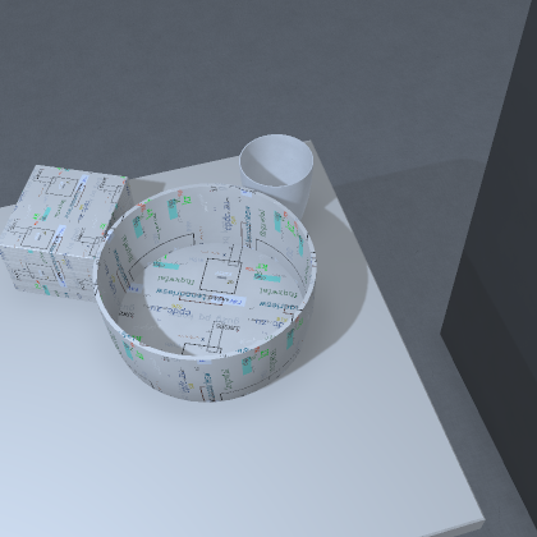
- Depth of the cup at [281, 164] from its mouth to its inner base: 0.094 m
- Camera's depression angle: 52 deg
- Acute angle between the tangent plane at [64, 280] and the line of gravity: 0 deg
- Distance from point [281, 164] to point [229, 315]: 0.217 m
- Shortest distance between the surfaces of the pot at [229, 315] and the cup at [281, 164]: 0.013 m
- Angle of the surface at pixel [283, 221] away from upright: 1 deg
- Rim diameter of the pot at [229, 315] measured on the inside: 0.234 m
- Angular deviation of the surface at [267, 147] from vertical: 2 deg
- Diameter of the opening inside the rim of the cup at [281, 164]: 0.087 m
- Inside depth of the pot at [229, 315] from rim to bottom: 0.097 m
